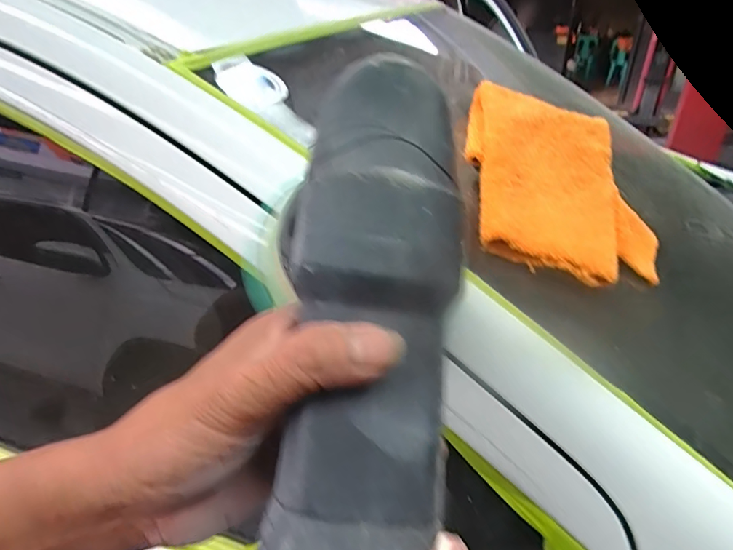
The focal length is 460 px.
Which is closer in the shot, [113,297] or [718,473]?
[718,473]

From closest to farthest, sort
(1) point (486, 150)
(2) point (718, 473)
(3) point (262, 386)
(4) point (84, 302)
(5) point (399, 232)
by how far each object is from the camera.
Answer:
(3) point (262, 386) < (5) point (399, 232) < (2) point (718, 473) < (1) point (486, 150) < (4) point (84, 302)

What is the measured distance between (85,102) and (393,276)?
47.5 centimetres

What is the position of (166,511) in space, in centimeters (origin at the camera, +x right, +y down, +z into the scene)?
(-7.6, 9.0, 17.5)

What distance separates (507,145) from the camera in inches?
16.89

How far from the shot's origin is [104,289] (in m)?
1.343

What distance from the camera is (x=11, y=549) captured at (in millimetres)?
192

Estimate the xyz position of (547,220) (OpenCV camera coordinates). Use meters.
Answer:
(0.152, -0.045, 0.387)

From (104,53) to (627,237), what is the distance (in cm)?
50.7

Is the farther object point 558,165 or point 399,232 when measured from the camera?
point 558,165

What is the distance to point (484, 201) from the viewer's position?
397mm

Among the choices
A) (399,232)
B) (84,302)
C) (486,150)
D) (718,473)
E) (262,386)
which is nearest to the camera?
(262,386)

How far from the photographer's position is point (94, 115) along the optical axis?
0.518 m

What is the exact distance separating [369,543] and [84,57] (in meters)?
0.467

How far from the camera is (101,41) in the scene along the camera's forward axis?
1.282 ft

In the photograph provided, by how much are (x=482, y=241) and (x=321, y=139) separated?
19.6 centimetres

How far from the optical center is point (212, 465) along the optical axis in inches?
6.46

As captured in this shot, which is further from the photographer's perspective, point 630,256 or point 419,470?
point 630,256

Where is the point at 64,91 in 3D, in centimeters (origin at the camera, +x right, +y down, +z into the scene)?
(-31.2, -19.0, 47.6)

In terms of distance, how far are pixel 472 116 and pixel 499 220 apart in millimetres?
167

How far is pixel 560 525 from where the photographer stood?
35.1cm

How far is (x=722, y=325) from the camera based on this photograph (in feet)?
1.888

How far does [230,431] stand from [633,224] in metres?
0.447
